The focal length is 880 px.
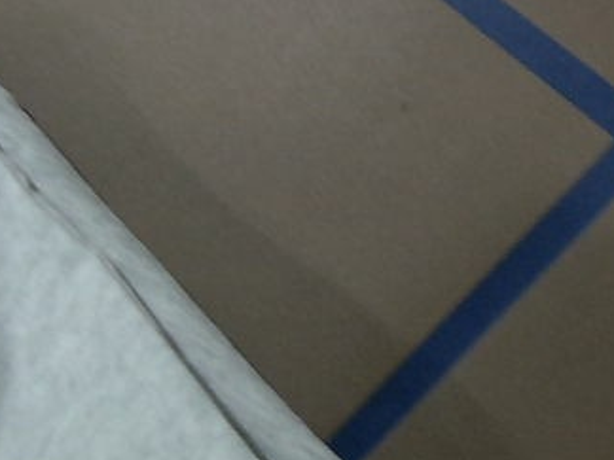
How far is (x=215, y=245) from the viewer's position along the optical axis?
245 millimetres

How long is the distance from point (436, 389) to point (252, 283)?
5.6 cm

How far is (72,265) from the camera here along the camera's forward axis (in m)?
0.23

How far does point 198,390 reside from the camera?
0.737 feet

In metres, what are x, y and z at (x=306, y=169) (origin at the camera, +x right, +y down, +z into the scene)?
(0.000, -0.017, 0.242)

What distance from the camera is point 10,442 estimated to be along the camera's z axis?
0.760 ft

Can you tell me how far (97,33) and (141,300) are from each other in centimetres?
8.5

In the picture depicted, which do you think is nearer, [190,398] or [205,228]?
[190,398]

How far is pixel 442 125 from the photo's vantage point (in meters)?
0.23

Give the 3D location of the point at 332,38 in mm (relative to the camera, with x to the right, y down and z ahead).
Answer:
(7, -54, 245)

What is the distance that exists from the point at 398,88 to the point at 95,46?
9.3 centimetres

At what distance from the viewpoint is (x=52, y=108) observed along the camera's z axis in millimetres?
261

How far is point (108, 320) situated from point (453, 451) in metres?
0.10

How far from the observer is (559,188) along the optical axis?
226 mm

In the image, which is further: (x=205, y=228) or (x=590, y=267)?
(x=205, y=228)

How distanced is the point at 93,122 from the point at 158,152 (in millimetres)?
23

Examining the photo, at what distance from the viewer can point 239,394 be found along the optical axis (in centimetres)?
22.7

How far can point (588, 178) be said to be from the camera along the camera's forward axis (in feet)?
0.74

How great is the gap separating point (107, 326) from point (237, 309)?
0.04 m

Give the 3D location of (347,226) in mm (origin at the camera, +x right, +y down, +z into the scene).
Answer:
(11, -1, 237)

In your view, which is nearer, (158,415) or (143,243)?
(158,415)
